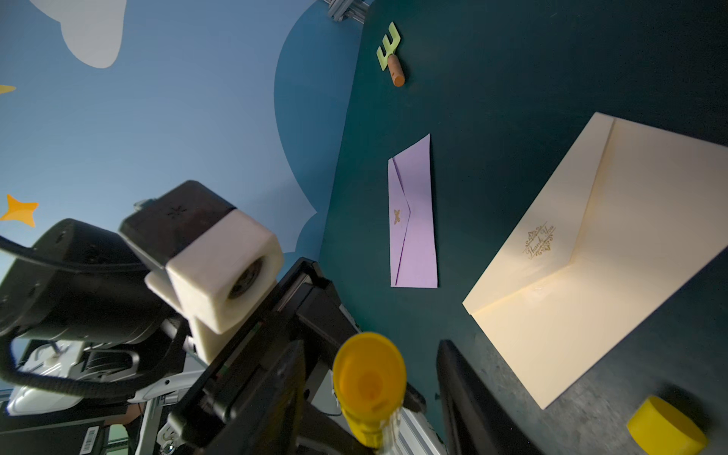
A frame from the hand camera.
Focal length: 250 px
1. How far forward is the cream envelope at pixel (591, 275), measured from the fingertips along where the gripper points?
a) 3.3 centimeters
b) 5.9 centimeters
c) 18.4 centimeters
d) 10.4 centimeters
d)
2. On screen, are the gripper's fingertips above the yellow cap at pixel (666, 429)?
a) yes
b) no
a)
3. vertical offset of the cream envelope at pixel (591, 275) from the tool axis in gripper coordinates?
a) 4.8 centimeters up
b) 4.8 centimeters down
b)
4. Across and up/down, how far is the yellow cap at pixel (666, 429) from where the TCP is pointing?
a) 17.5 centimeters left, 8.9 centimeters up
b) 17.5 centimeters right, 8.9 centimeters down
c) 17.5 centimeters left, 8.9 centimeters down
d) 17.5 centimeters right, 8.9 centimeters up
b)
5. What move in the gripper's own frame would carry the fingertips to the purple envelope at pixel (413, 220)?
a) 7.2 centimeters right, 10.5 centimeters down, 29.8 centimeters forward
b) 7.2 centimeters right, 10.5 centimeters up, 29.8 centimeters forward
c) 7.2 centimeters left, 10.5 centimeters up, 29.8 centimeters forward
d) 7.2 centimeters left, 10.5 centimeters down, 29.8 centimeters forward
a)
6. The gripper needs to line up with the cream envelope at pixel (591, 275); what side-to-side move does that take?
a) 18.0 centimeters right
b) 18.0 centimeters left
a)
